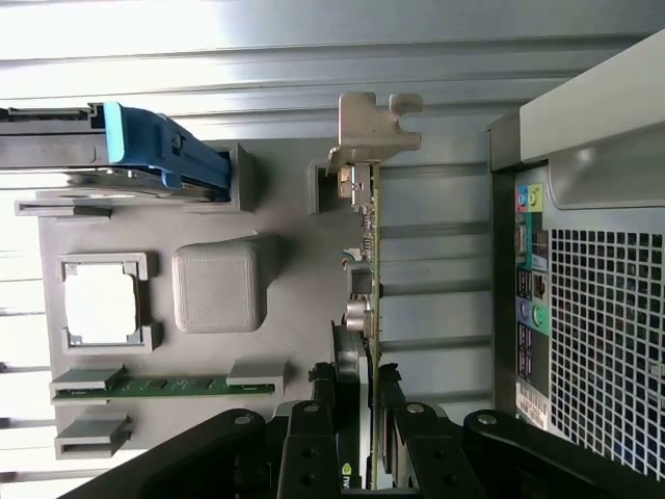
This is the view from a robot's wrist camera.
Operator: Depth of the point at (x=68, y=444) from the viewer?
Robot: 25.7 cm
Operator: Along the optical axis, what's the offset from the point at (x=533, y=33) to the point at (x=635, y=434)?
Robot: -9.8 cm
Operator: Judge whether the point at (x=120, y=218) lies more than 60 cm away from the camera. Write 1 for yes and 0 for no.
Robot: 0
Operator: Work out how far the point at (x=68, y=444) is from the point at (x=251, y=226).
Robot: 18.1 cm
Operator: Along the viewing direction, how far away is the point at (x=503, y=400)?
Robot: 27.1 cm
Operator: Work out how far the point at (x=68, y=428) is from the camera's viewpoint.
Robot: 26.5 cm
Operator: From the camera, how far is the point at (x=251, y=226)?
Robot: 26.9 cm
